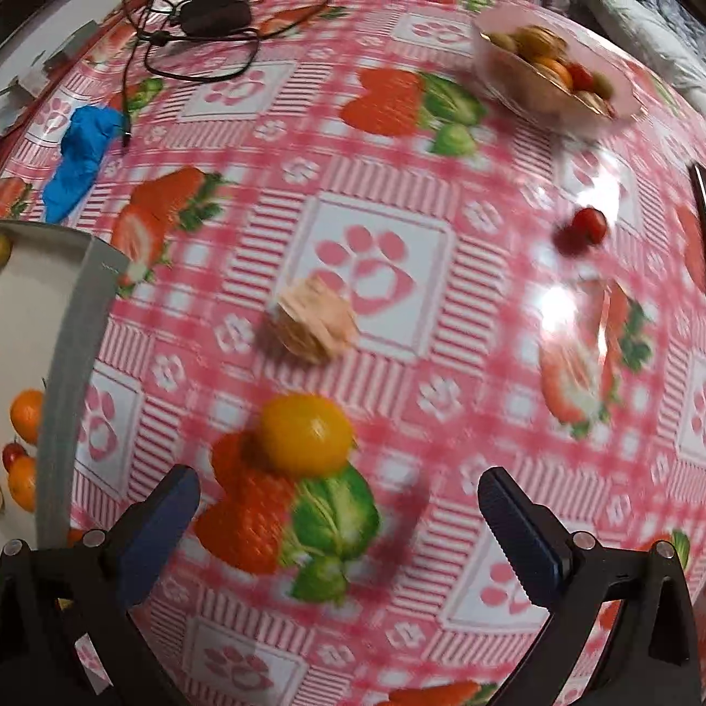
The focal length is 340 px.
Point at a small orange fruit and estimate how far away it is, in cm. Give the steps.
Position in the image: (304, 435)
Edges: (256, 439), (353, 432)
Apparent size = √((353 - 256)² + (439 - 432)²) = 97 px
Real size ≈ 3.6 cm
Distance = focal length · real size / apparent size = 340 · 3.6 / 97 = 12.6 cm
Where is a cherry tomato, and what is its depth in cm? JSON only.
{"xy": [588, 221], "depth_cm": 11.9}
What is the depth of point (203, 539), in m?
0.15
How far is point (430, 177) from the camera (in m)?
0.15
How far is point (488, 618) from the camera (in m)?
0.13
